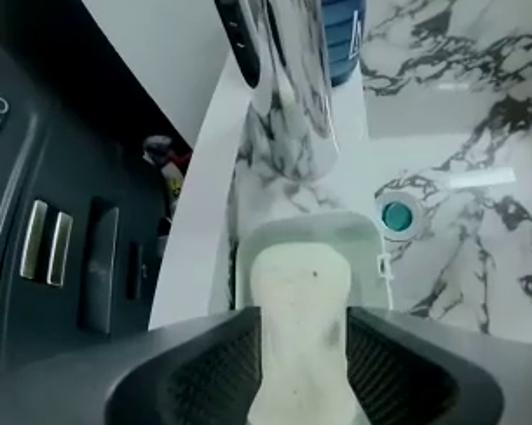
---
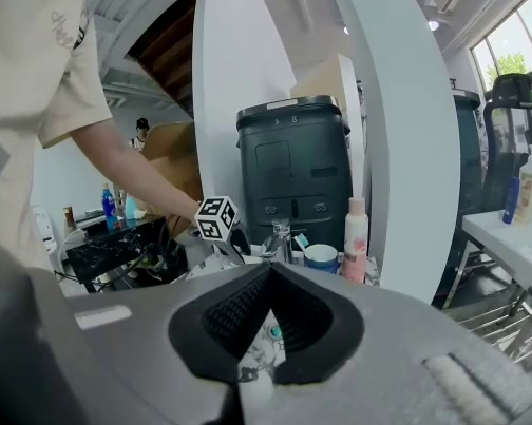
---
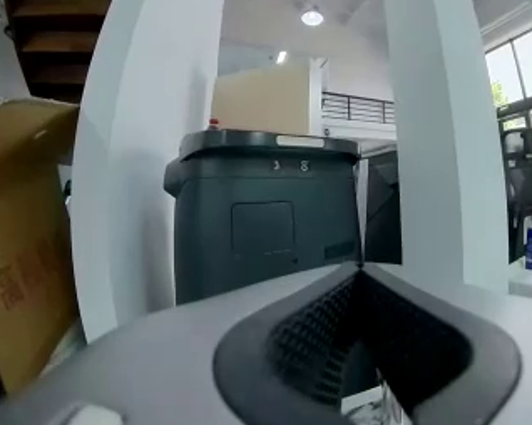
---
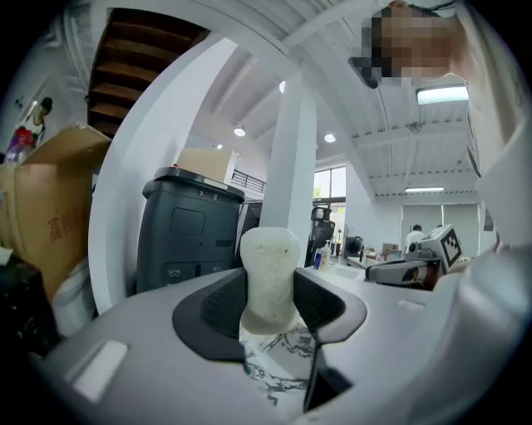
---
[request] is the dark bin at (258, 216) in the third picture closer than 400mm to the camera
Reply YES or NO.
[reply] NO
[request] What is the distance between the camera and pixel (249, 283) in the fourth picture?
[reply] 93mm
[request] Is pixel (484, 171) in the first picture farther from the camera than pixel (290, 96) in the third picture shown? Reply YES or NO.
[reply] NO
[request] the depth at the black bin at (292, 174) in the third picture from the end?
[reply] 671mm
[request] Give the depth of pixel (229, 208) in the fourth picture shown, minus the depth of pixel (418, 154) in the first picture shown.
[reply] 414mm
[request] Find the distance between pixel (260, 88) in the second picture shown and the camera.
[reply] 1227mm
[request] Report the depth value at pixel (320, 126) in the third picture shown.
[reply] 1768mm
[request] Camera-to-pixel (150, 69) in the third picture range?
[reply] 690mm
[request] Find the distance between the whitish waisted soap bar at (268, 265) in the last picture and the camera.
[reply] 91mm
